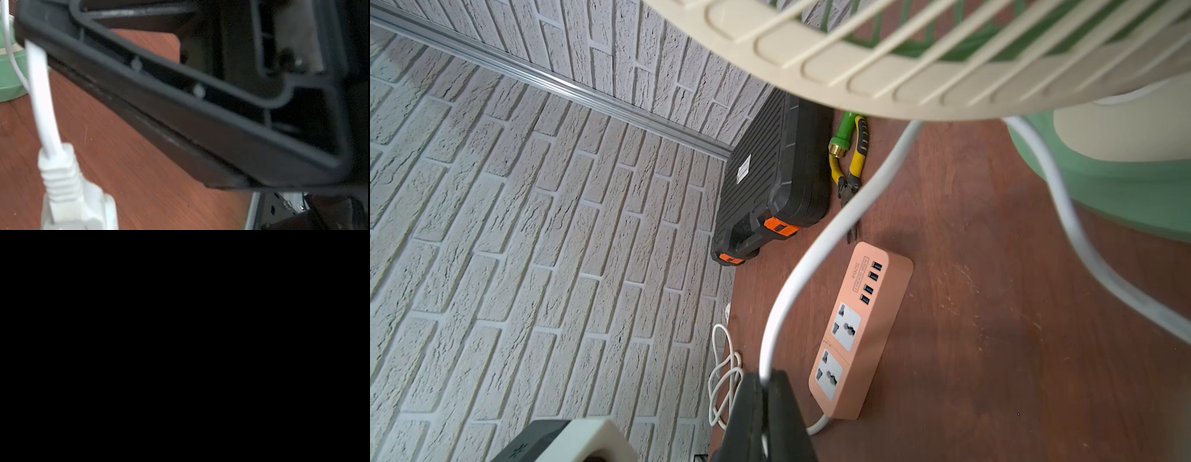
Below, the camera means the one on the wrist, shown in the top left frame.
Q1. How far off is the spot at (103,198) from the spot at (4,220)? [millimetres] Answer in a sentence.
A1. Taking depth into account, the spot at (4,220) and the spot at (103,198) are 138 mm apart.

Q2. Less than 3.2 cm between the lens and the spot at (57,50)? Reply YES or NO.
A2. NO

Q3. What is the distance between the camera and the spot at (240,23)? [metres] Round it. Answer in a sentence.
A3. The estimated depth of the spot at (240,23) from the camera is 0.10 m.

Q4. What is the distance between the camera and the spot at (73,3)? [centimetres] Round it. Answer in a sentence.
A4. The z-distance from the camera to the spot at (73,3) is 7 cm.

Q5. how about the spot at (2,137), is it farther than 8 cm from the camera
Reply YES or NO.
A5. YES

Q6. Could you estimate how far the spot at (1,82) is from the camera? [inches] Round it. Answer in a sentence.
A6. Relative to the camera, the spot at (1,82) sits at a depth of 8 in.

